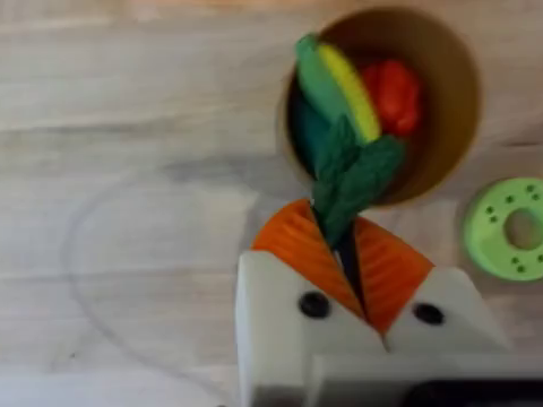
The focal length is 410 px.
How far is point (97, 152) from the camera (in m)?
0.397
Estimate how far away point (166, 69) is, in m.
0.393
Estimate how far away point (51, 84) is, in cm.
39.9
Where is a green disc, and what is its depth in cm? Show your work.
Location: (514, 263)
Edge pixels: (520, 178), (520, 279)
Size in pixels = 279 - 178 = 101 px
Actual size ≈ 8.8 cm
Distance = focal length * actual size / size in pixels = 410 * 8.8 / 101 = 35.7 cm
